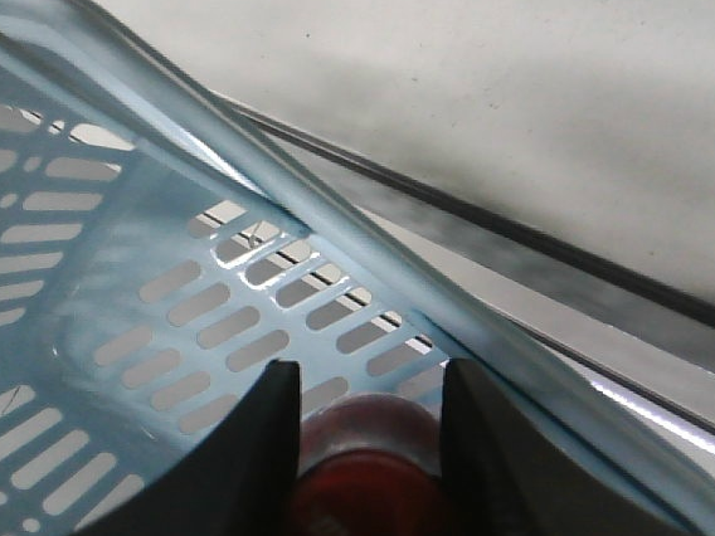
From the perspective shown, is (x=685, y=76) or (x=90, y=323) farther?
(x=90, y=323)

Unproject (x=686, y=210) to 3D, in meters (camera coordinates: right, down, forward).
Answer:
(0.124, -0.022, 0.233)

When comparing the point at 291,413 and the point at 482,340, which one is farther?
the point at 482,340

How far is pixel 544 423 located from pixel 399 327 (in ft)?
0.59

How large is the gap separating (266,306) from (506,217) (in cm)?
13.1

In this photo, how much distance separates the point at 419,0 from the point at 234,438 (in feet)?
0.91

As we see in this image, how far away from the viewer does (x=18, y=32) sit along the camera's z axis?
118mm

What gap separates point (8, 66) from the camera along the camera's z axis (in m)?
0.12

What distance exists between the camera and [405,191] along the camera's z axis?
0.29m

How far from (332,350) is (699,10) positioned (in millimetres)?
217

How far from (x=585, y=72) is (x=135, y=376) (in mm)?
262

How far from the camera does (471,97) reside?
0.30 meters

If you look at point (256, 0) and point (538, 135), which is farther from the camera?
point (256, 0)

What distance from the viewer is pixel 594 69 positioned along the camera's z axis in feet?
0.88

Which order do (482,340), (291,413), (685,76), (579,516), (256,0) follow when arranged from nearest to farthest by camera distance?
(579,516)
(291,413)
(482,340)
(685,76)
(256,0)

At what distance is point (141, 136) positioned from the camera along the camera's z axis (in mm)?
125

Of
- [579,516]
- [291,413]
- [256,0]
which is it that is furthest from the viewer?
[256,0]

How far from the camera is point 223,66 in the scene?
1.262 feet

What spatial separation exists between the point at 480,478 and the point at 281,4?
32.9 centimetres

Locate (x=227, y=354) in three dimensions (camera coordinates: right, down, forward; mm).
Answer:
(-66, 44, 320)

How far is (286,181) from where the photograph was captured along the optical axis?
12.1 centimetres

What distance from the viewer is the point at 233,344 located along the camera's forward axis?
0.32 meters

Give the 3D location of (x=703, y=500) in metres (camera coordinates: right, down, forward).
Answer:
(0.063, 0.043, 0.115)
